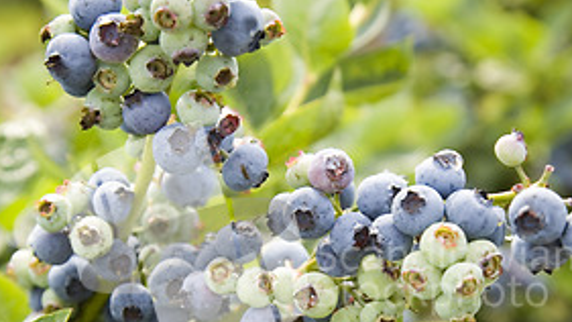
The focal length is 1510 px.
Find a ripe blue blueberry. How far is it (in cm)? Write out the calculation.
Position in the image: (72, 64)
Edge pixels: (60, 35), (84, 94)
Size in pixels = √((84 − 60)² + (94 − 35)²) = 64 px
Physical size ≈ 1.4 cm
Depth = focal length × physical size / size in pixels = 1510 × 1.4 / 64 = 33.0 cm
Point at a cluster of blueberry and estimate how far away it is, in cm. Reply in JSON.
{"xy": [155, 35], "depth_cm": 33.9}
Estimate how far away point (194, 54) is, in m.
0.334
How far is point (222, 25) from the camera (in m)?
0.335
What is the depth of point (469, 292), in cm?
32.9
